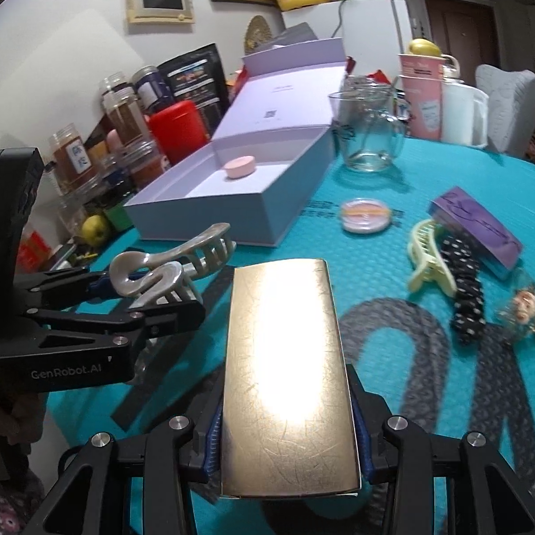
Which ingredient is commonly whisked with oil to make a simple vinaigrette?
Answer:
Vinegar
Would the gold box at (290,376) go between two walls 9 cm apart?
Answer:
Yes.
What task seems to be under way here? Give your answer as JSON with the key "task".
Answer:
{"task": "picking up small items from the table, probably to pack them into a larger box"}
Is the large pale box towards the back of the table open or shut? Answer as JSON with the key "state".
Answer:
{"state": "open"}
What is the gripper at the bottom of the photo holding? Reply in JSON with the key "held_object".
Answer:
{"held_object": "a shiny gold rectangular box"}
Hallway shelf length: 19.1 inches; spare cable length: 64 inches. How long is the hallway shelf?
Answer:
The hallway shelf is 19.1 inches long.
